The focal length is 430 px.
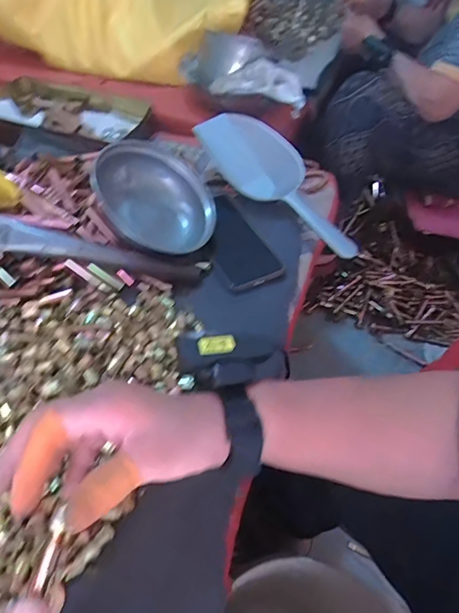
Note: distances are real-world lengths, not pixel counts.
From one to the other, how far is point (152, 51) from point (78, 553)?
2.491ft

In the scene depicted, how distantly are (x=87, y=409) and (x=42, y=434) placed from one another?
2.7cm

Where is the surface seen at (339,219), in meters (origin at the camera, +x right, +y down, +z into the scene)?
(0.296, -0.232, 1.156)

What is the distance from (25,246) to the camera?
0.436 m

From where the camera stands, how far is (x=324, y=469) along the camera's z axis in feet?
1.079

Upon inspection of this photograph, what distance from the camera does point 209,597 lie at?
13.18 inches

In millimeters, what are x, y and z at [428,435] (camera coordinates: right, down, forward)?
(152, 99, 330)

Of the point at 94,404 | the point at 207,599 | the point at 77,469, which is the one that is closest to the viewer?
the point at 94,404

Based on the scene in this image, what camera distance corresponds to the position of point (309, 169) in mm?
703

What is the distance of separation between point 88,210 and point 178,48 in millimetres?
444

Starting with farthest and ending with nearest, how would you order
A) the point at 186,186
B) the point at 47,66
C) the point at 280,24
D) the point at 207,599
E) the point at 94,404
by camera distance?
1. the point at 280,24
2. the point at 47,66
3. the point at 186,186
4. the point at 207,599
5. the point at 94,404

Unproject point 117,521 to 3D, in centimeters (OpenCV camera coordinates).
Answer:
(-8.8, 16.8, 33.7)

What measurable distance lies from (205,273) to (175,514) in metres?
0.260

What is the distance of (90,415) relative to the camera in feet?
0.836

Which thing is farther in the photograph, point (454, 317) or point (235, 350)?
point (454, 317)

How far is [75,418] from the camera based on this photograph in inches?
9.96

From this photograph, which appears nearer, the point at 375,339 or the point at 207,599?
the point at 207,599

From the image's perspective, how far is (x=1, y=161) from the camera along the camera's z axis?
614mm

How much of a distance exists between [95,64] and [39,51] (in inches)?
4.06

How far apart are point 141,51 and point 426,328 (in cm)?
89.5

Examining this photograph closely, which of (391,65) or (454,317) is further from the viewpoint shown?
(454,317)

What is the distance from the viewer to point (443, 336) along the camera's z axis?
1.110 metres

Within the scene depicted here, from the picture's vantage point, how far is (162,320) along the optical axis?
0.455 m
